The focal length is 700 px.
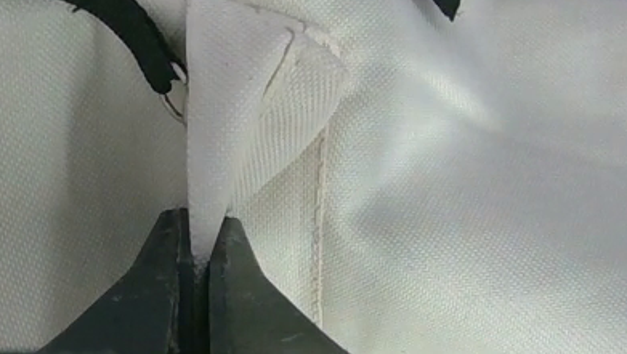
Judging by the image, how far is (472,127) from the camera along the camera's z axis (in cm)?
17.4

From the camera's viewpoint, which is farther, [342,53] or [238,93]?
[342,53]

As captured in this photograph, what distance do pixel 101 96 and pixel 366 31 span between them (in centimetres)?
5.9

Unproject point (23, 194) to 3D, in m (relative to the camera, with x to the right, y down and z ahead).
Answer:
(-0.055, 0.003, 0.125)

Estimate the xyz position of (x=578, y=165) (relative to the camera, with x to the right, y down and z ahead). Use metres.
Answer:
(0.065, -0.003, 0.186)

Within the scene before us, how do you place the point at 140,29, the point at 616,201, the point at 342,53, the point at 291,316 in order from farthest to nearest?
the point at 616,201 → the point at 342,53 → the point at 140,29 → the point at 291,316

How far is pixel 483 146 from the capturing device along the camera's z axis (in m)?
0.174

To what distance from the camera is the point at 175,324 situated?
0.288 ft

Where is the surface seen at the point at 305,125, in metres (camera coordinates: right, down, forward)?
(-0.002, -0.011, 0.143)

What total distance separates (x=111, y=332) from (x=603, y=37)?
0.540 ft

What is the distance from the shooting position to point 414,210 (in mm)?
161

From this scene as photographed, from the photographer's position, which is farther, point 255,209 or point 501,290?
point 501,290

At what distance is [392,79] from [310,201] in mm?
33

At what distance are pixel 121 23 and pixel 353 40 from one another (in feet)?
0.169

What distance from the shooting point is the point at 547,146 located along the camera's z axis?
18.4cm

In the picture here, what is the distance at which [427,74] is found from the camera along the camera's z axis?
16.5 centimetres

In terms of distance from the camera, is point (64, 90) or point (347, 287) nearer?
point (64, 90)

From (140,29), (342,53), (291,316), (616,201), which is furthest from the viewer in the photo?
(616,201)

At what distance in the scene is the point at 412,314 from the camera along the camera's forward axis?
16.0cm

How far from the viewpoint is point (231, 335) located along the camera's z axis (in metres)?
0.083

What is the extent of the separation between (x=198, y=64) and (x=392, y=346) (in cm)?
7.8

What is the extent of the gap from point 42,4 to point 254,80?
0.043 meters

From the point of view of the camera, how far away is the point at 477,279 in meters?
0.164
